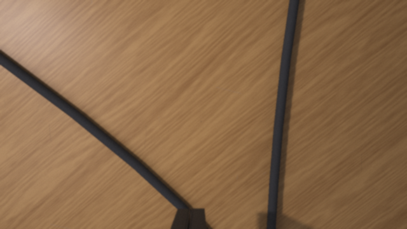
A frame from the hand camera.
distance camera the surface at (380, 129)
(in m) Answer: 0.181
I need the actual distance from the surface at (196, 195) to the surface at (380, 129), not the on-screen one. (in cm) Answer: 14.4
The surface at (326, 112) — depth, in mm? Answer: 180
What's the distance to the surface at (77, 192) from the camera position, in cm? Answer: 18.7
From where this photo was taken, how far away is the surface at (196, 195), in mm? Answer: 186
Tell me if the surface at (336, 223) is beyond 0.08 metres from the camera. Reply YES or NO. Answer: YES
